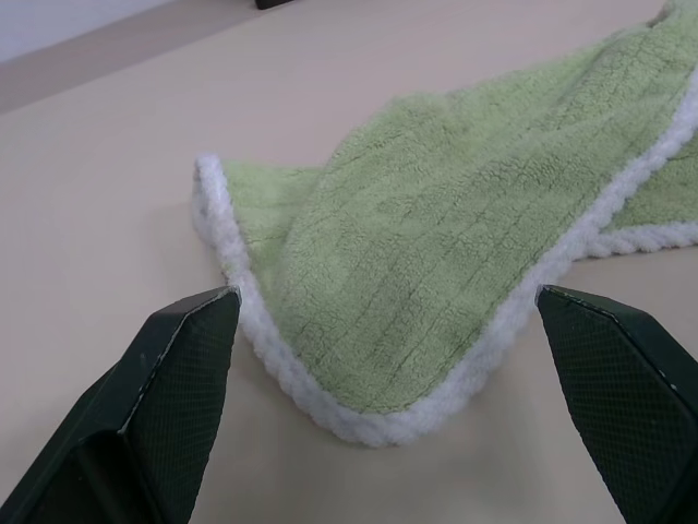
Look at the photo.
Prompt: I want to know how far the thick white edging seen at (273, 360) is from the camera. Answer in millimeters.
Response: ~138 millimeters

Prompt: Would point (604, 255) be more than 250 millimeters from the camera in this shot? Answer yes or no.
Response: no

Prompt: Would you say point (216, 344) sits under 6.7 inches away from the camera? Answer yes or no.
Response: yes

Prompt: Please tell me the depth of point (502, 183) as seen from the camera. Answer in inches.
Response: ~6.2 inches

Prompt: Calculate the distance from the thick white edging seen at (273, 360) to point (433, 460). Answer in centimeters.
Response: ~5.7 centimeters

